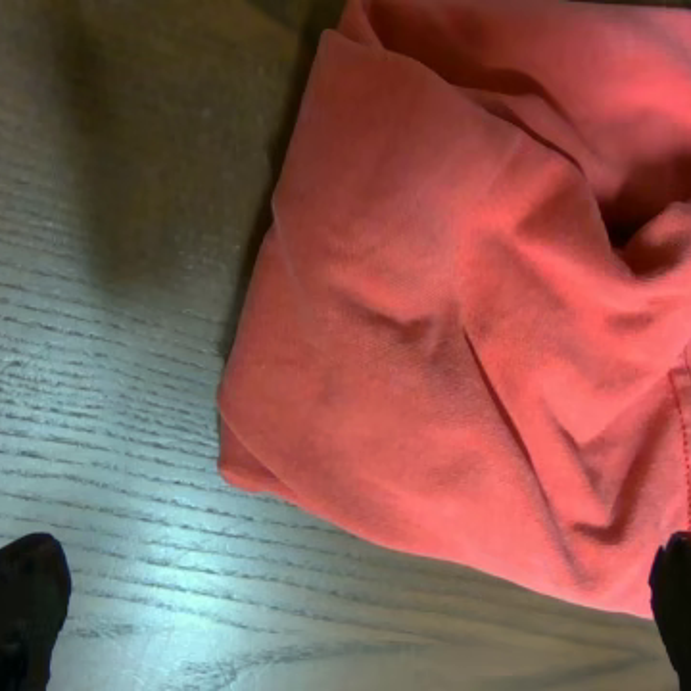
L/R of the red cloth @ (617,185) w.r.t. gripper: Right.
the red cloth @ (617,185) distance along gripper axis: 4.9 inches.
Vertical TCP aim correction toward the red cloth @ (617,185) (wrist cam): Up.
